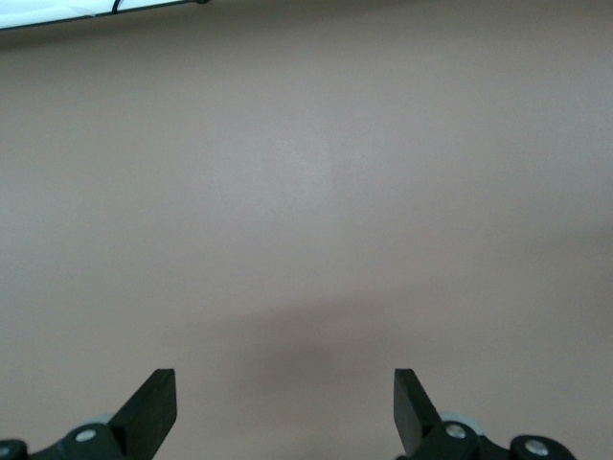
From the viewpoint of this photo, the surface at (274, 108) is 59.1 centimetres away.
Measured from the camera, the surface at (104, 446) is 9.9 centimetres away.
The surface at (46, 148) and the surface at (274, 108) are 37.5 centimetres apart.
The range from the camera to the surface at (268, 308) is 60.8 centimetres.
